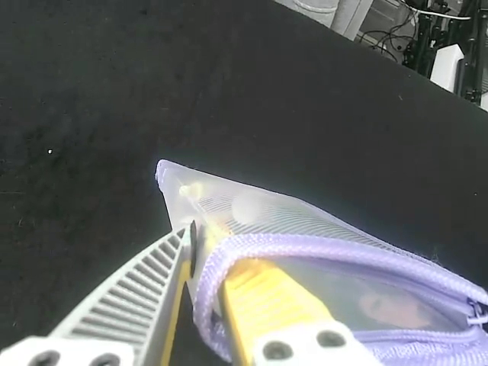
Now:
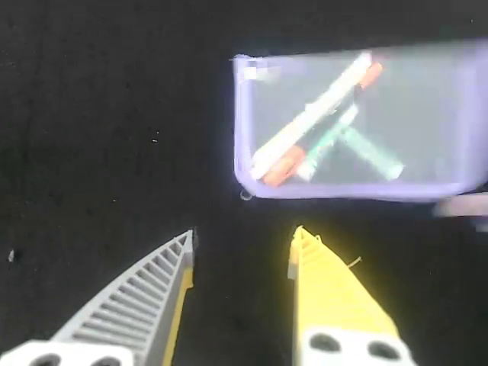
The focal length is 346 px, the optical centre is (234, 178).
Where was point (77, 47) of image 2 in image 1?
[225, 118]
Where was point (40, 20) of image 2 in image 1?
[202, 86]
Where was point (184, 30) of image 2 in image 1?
[316, 132]
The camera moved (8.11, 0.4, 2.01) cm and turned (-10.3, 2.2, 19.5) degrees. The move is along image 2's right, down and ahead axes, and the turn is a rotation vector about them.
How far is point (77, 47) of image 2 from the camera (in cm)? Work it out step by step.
In image 1: (225, 118)
Lens distortion: small
Without the rotation = (225, 118) rotated by (10.3, -2.2, -19.5) degrees = (180, 61)
Disparity in x = 180 - 77 = 103 px
Pixels from centre = 180 - 234 = -54 px
Depth = (focal length · move right - pixels from centre · move ahead) / disparity = (346 · 8.11 - (-54) · 2.01) / 103 = (2806.06 - (-108.54)) / 103 = 2914.6 / 103 = 28.3 cm
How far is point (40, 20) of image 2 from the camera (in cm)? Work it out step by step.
In image 1: (202, 86)
Lens distortion: small
Without the rotation = (202, 86) rotated by (10.3, -2.2, -19.5) degrees = (144, 36)
Disparity in x = 144 - 40 = 104 px
Pixels from centre = 144 - 234 = -90 px
Depth = (focal length · move right - pixels from centre · move ahead) / disparity = (346 · 8.11 - (-90) · 2.01) / 104 = (2806.06 - (-180.9)) / 104 = 2986.96 / 104 = 28.7 cm
